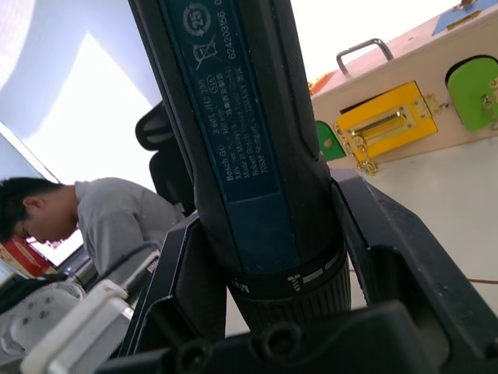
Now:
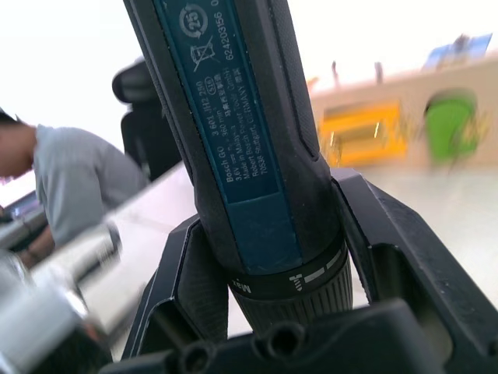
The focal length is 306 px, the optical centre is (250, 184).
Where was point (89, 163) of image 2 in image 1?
[128, 209]
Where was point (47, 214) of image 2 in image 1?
[96, 264]
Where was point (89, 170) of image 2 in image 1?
[128, 216]
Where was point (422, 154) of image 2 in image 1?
[454, 132]
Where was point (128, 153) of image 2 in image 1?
[161, 194]
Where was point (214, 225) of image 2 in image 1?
on the gripper
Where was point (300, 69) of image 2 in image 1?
on the gripper
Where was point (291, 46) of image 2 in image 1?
on the gripper
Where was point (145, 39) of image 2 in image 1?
on the gripper
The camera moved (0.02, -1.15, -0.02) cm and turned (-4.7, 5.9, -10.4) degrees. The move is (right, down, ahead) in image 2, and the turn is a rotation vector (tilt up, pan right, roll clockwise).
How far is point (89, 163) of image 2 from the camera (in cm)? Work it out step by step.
Match in image 1: (128, 209)
Lens distortion: small
Without the rotation = (128, 209) rotated by (4.7, -5.9, 10.4) degrees = (90, 158)
Parallax in y = 158 - 163 = -5 px, too small to triangulate
Depth by eye ≈ 84.5 cm
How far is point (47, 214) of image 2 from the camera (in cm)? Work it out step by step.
Match in image 1: (96, 264)
Lens distortion: small
Without the rotation = (96, 264) rotated by (4.7, -5.9, 10.4) degrees = (46, 209)
Parallax in y = 209 - 214 = -5 px, too small to triangulate
Depth by eye ≈ 83.4 cm
